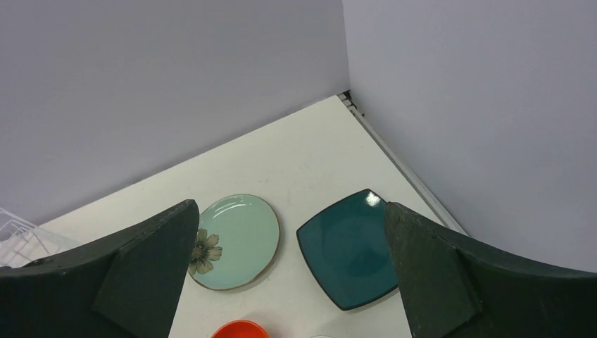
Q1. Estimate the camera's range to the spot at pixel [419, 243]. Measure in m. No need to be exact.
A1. It's about 0.11 m away.

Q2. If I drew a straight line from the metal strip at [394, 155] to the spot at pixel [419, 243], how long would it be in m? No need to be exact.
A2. 0.61 m or so.

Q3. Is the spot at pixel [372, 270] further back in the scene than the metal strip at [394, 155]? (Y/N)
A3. N.

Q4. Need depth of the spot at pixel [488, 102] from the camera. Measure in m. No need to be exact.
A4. 0.39 m or so.

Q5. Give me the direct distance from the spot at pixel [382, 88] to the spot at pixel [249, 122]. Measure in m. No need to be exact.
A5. About 0.34 m apart.

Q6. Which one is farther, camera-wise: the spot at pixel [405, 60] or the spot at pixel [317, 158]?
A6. The spot at pixel [317, 158] is the more distant one.

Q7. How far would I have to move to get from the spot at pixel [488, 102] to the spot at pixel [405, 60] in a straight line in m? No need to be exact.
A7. Just about 0.18 m.

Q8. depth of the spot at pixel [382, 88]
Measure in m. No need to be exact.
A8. Maybe 0.66 m.

